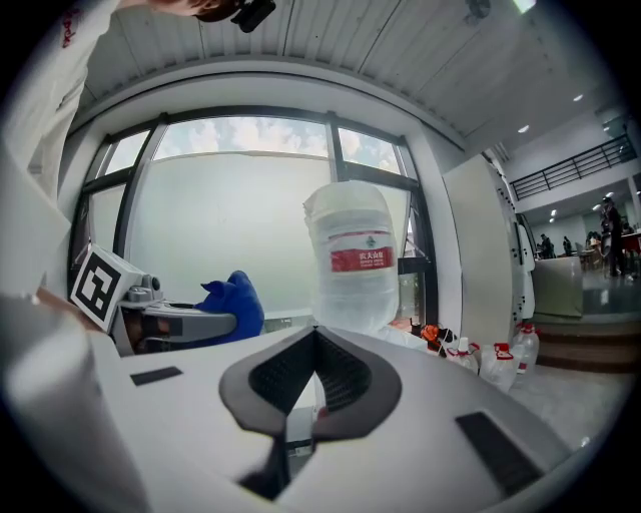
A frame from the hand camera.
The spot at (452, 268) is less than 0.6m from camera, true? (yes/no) No
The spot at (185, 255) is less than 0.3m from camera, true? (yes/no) No
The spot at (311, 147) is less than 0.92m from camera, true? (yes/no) No
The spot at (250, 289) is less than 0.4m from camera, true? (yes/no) Yes
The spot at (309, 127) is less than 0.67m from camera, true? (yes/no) No
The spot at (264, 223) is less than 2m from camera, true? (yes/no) Yes
